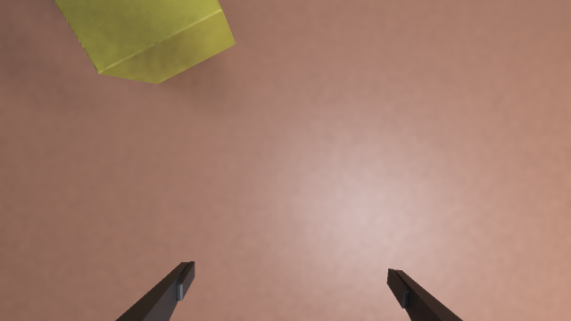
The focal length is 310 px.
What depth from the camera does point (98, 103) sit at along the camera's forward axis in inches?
8.49

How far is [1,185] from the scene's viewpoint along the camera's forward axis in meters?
0.22

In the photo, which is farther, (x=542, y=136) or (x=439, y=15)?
(x=542, y=136)

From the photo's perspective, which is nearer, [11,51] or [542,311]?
[11,51]

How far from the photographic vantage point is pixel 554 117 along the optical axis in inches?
9.64

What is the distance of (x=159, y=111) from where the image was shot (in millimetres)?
220

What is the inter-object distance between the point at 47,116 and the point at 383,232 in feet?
0.85

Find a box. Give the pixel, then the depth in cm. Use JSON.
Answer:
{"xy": [147, 35], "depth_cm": 13.4}

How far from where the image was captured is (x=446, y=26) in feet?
0.74

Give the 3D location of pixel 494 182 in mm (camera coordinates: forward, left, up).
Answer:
(251, -167, -17)

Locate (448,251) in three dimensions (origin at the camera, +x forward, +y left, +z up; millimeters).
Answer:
(259, -134, -75)

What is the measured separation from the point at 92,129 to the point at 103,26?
0.358ft

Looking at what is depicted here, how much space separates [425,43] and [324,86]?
0.08 m

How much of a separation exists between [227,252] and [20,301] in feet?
0.52

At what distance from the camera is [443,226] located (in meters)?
0.25

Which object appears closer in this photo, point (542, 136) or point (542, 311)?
point (542, 136)

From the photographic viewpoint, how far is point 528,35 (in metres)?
0.23

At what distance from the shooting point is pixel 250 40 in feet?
0.71
